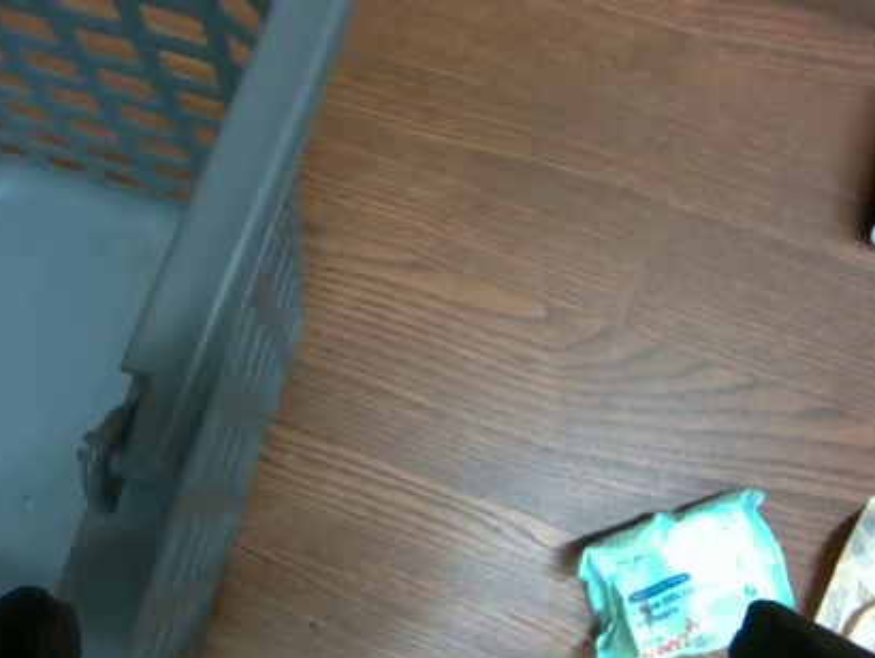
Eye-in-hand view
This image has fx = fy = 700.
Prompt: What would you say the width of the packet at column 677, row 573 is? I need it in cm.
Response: Approx. 10.4 centimeters

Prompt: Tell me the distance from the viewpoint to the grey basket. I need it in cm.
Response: Approx. 39.9 centimeters

